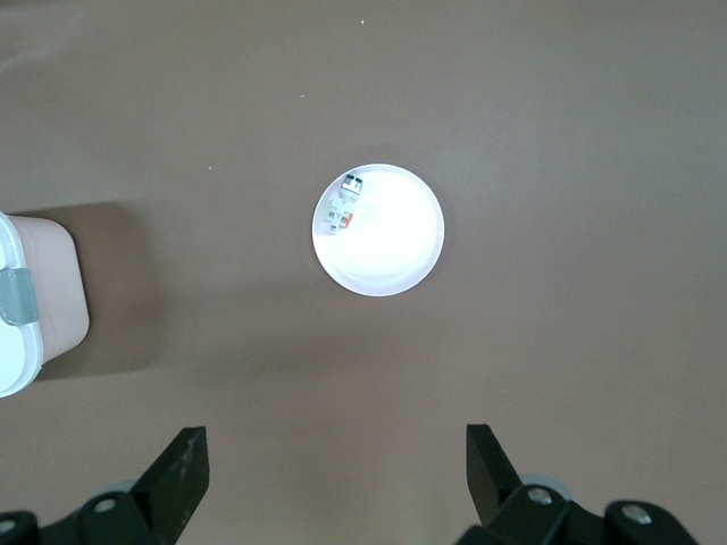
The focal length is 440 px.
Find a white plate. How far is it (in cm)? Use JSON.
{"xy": [392, 256], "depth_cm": 63.0}
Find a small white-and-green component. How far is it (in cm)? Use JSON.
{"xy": [343, 204], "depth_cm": 59.4}
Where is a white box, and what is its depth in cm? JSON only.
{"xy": [28, 308], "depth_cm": 50.6}
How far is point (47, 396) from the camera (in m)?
0.69
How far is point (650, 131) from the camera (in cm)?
59.8
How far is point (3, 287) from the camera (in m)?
0.49
